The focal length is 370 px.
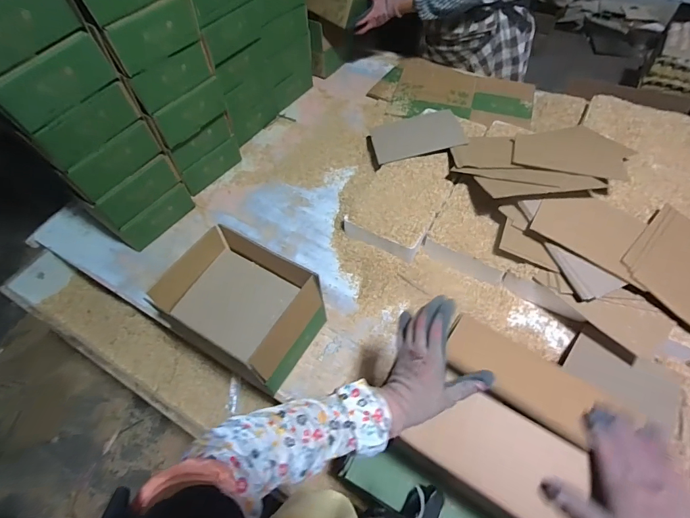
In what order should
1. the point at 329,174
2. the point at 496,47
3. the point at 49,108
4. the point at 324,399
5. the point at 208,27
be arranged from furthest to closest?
1. the point at 496,47
2. the point at 329,174
3. the point at 208,27
4. the point at 49,108
5. the point at 324,399

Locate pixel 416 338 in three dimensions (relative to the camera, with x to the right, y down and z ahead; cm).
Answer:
(8.9, 10.0, 46.7)

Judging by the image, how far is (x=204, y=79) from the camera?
856 millimetres

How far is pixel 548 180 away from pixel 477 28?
640mm

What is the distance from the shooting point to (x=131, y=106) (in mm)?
737

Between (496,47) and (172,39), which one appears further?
(496,47)

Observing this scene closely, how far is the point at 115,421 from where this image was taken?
4.461 feet

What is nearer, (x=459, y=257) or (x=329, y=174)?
(x=459, y=257)

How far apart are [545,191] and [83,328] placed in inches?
44.41

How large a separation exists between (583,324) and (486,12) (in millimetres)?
940

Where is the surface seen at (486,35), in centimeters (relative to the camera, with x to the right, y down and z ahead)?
(44.2, -69.6, 116.7)

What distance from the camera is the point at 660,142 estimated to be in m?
0.98

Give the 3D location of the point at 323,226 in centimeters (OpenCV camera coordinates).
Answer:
(-5.5, -8.2, 94.8)

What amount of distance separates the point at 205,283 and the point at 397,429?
0.48 m

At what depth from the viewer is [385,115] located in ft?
3.79

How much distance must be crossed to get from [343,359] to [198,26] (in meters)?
0.76

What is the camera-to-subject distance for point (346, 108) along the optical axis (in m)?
1.20

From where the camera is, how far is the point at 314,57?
1211 millimetres

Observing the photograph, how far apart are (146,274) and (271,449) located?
67.6cm

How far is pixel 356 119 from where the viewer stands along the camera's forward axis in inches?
45.69

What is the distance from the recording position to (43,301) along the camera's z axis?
949 millimetres

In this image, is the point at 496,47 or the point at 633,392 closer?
the point at 633,392

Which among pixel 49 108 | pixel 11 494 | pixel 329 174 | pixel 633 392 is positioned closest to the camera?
pixel 49 108
